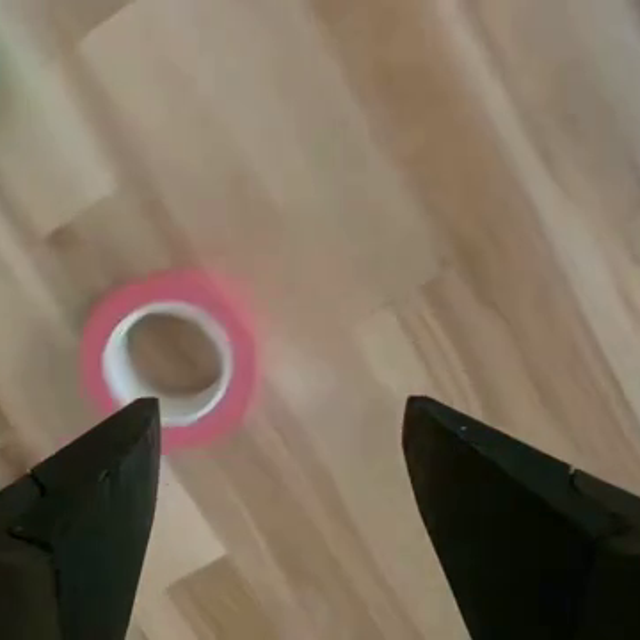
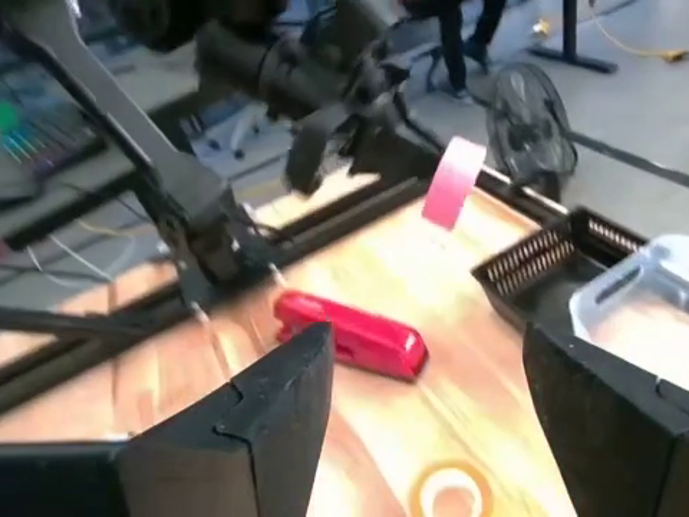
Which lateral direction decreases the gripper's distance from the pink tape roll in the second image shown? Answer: right
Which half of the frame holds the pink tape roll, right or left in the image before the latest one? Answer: left
